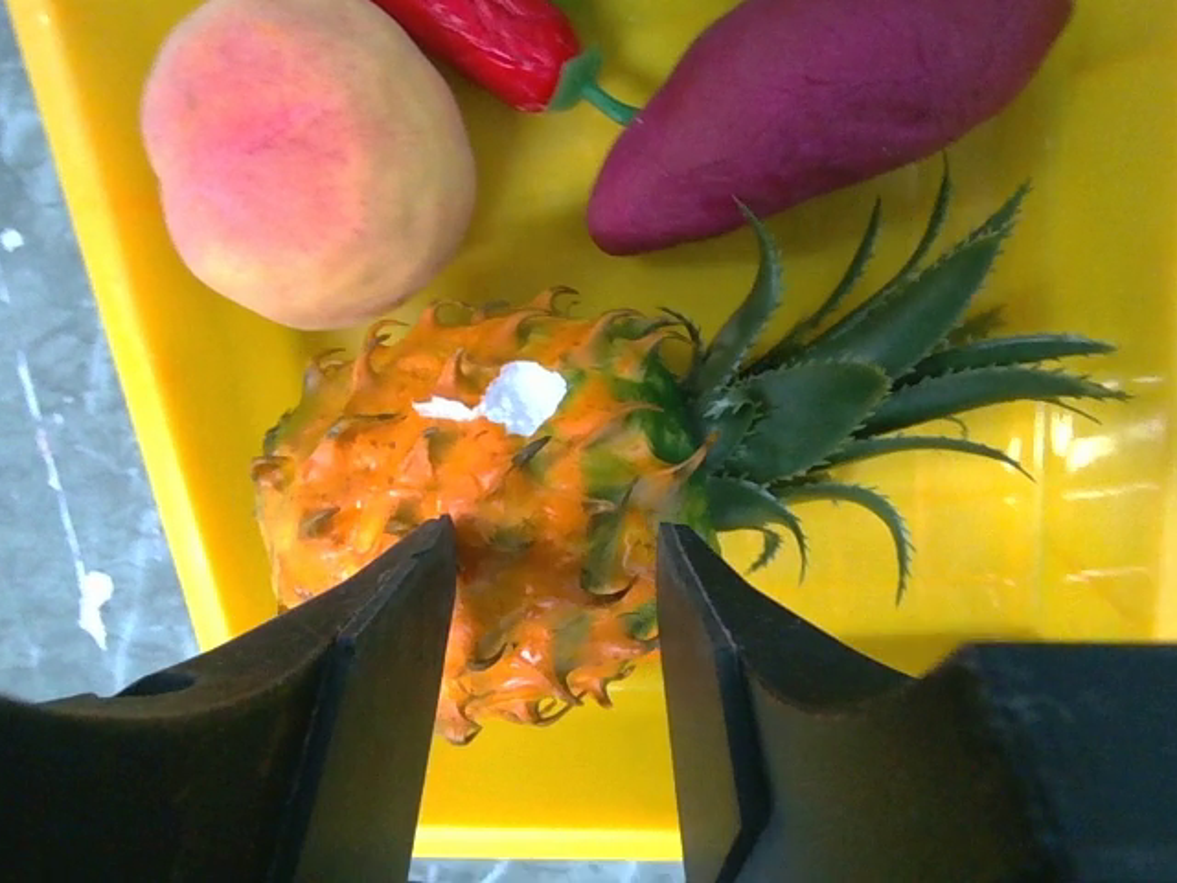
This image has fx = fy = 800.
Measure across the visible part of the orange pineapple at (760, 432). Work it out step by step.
Physical span ≈ 18.7 cm
Endpoints: (275, 578), (1078, 337)
Span in pixels = √((1078 − 275)² + (578 − 337)²) = 838 px
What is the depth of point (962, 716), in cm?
3.7
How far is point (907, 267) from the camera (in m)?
0.215
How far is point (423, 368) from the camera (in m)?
0.160
